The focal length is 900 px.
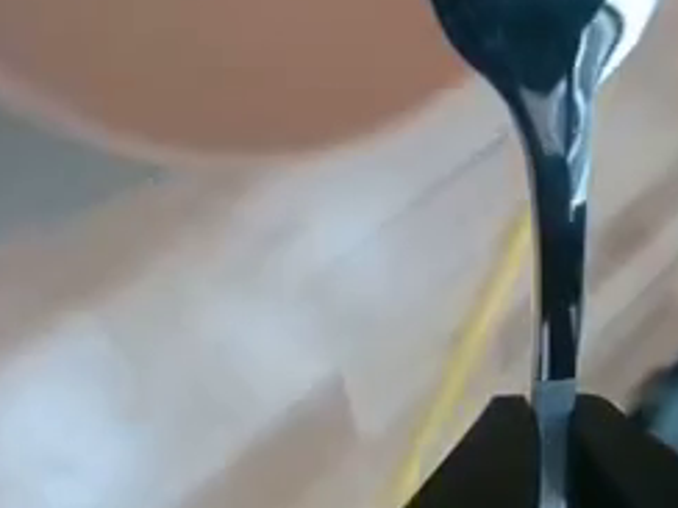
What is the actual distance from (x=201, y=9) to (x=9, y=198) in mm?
58

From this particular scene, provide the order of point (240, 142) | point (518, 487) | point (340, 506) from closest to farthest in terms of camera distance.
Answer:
point (518, 487) → point (240, 142) → point (340, 506)

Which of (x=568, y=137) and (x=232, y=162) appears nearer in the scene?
(x=568, y=137)

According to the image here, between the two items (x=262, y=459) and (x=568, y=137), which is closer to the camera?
(x=568, y=137)

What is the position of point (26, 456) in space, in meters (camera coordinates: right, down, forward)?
(-0.077, 0.051, 0.237)

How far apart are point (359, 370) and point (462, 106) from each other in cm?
9.8

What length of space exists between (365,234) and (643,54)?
0.146 metres

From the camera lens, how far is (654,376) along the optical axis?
53.0cm

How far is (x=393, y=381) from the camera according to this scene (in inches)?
13.22

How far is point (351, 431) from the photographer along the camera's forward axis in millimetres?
332

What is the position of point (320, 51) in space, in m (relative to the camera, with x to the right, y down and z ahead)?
(-0.004, -0.052, 0.237)

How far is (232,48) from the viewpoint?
0.721 ft

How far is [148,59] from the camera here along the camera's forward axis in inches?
8.15

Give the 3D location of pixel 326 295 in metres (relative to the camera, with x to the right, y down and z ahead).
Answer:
(-0.003, 0.013, 0.286)

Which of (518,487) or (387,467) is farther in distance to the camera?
(387,467)

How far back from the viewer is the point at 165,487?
278 millimetres

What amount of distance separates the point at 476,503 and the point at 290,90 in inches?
6.95

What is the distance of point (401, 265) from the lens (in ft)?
1.000

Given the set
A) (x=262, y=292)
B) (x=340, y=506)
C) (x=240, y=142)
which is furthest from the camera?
(x=340, y=506)

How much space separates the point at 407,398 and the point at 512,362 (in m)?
0.069

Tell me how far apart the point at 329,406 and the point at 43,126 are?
0.152 meters

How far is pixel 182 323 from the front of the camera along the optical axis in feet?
0.824

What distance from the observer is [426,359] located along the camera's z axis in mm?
344
